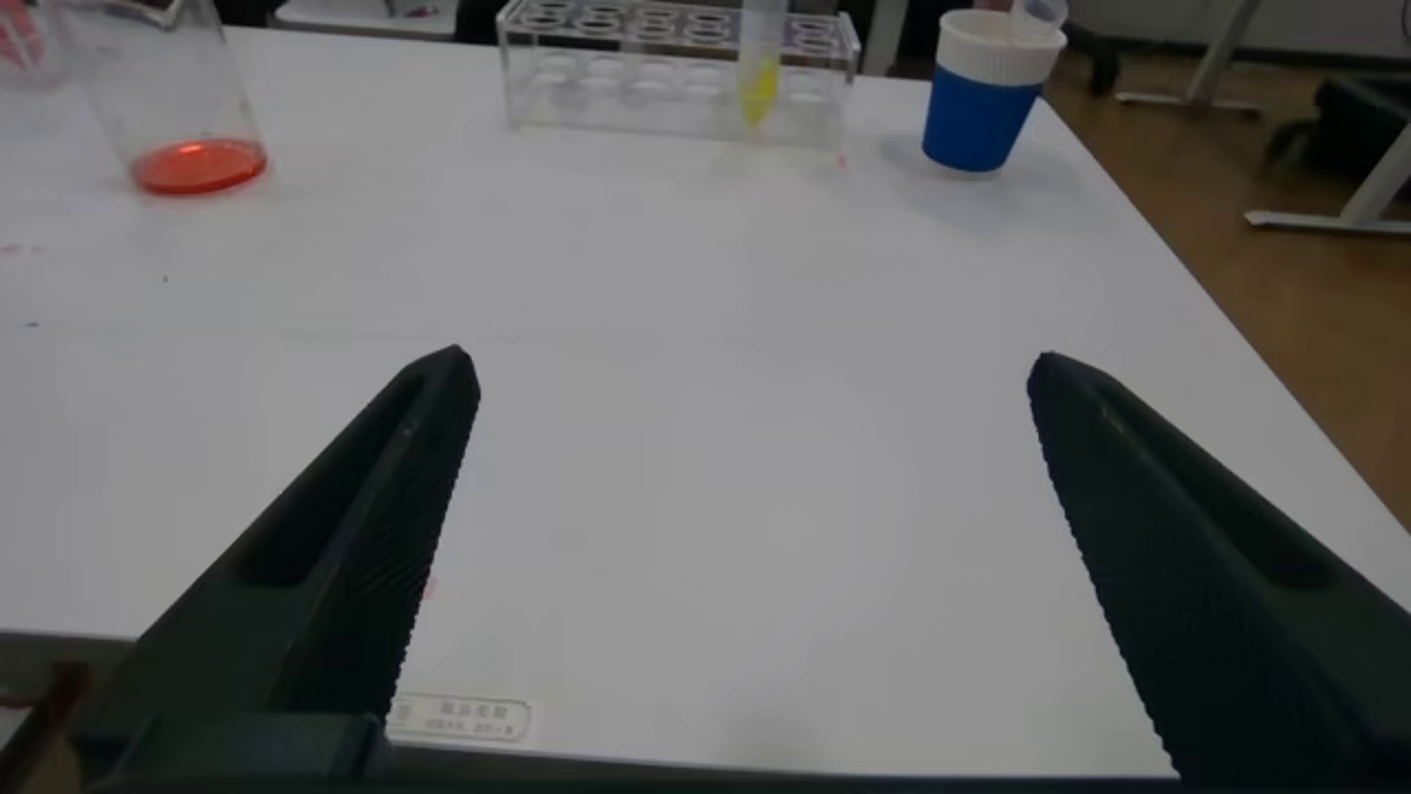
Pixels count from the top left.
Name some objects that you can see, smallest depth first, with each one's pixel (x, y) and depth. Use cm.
- glass beaker: [159, 78], 37.0 cm
- blue paper cup: [988, 78], 43.8 cm
- plastic test tube: [766, 34], 46.8 cm

